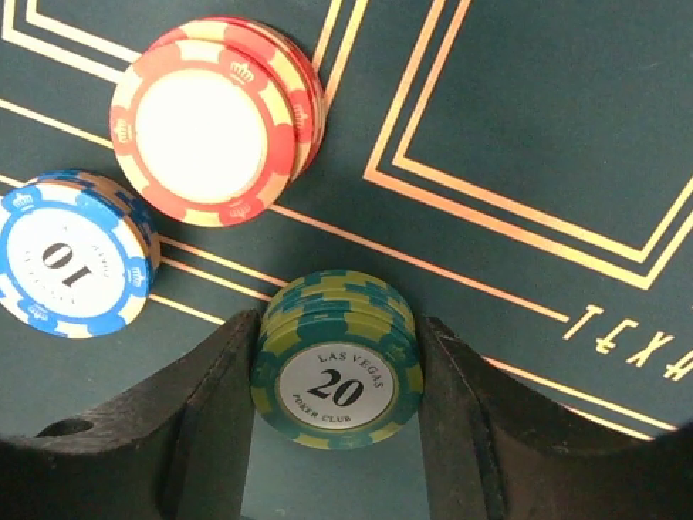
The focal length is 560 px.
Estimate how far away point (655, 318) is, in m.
0.146
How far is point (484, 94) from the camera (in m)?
0.126
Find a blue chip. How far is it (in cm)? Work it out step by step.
Position in the image: (60, 256)
Edges: (8, 195), (118, 329)
Apparent size = √((118 - 8)² + (329 - 195)²) = 173 px
True size ≈ 3.9 cm
Distance from the camera = focal length × true size / apparent size = 560 × 3.9 / 173 = 12.6 cm
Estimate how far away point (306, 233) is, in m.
0.145
